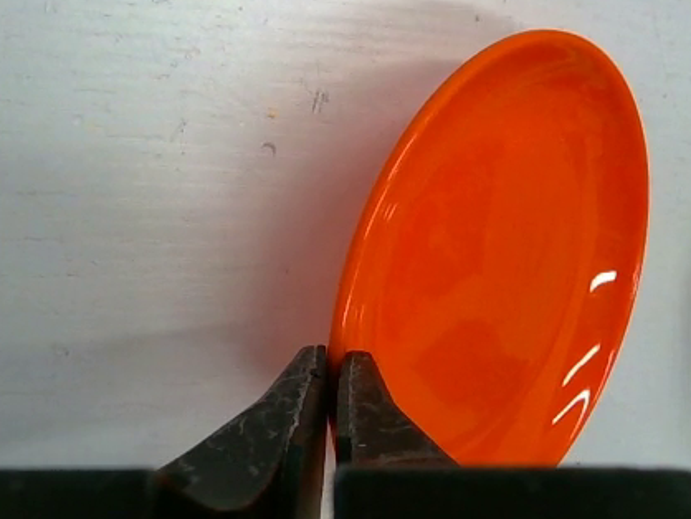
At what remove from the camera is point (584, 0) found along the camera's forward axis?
0.213 meters

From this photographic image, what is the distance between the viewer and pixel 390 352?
0.577 ft

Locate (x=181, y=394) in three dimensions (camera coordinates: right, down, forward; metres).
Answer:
(-0.048, 0.040, 0.189)

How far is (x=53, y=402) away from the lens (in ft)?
0.579

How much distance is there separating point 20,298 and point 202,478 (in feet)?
0.384

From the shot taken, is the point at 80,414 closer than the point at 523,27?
Yes

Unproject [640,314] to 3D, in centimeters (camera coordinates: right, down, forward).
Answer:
(11.6, 2.2, 25.0)

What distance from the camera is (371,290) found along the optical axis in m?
0.160

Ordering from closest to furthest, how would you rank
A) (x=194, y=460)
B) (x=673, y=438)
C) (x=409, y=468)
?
(x=409, y=468)
(x=194, y=460)
(x=673, y=438)

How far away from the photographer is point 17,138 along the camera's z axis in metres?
0.162

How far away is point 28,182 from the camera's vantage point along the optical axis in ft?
0.540

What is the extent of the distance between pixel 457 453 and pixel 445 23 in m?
0.132

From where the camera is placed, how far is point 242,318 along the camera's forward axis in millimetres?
192

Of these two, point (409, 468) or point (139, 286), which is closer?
point (409, 468)

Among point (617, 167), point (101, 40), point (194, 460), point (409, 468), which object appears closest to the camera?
point (409, 468)

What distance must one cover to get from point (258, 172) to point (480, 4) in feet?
0.281

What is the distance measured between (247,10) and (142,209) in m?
0.060

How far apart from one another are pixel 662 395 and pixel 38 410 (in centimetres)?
23.3

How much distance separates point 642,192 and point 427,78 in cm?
7.8

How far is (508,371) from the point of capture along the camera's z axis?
0.678 ft

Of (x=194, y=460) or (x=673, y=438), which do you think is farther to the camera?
(x=673, y=438)

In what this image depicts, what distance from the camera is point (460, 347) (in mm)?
192

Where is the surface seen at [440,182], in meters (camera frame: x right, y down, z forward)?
(0.025, -0.020, 0.170)
